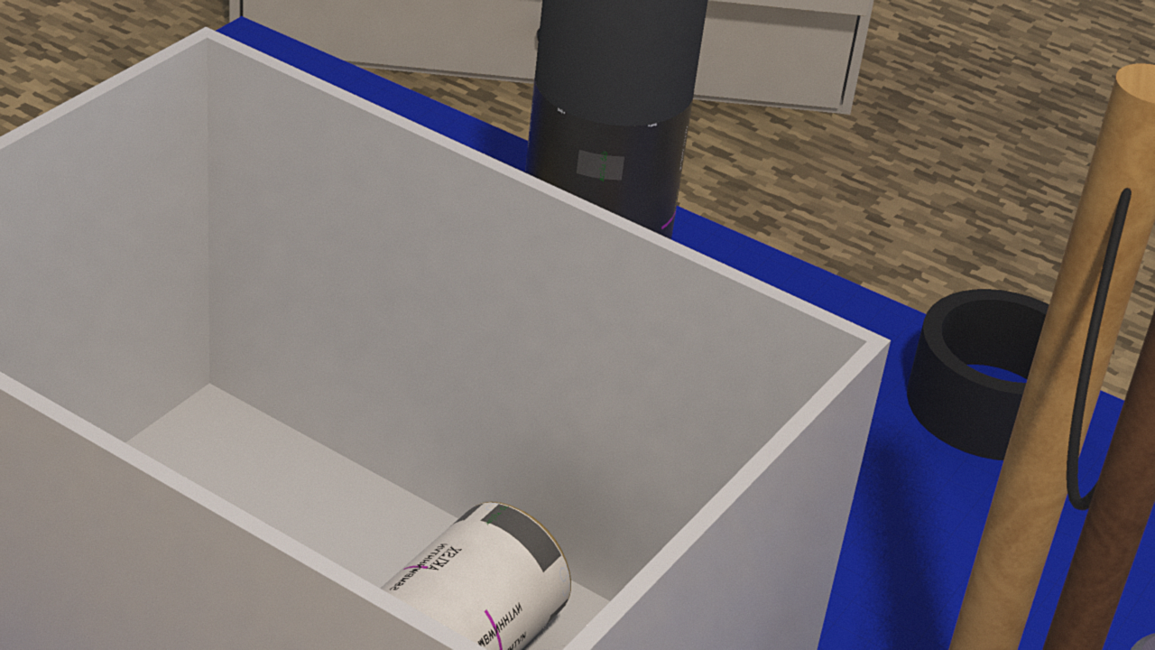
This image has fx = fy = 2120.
Query: Which is nearer in depth, the surface at (947, 290) or the surface at (241, 374)? Tell me briefly.
Result: The nearer one is the surface at (241, 374).
Query: How far is the surface at (607, 246) from me, looking through this camera in inches? Tell me briefly.
Result: Approximately 37.4 inches.
Query: Estimate the distance from the camera to the surface at (419, 117). Give it in inches. Tell me briefly.
Result: Close to 55.5 inches.
